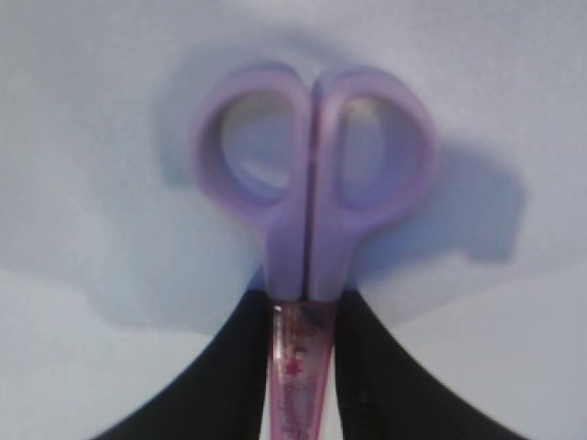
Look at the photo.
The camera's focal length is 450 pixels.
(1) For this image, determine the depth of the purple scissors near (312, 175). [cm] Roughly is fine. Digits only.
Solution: 10
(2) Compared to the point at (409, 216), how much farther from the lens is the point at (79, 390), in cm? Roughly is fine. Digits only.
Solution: 3
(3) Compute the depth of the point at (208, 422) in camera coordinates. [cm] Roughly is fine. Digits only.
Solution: 7
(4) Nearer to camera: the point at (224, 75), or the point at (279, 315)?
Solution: point at (224, 75)
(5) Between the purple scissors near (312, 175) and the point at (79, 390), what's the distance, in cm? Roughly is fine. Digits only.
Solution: 9
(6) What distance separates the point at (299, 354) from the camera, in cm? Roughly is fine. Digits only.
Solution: 11
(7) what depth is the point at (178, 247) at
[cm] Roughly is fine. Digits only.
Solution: 11
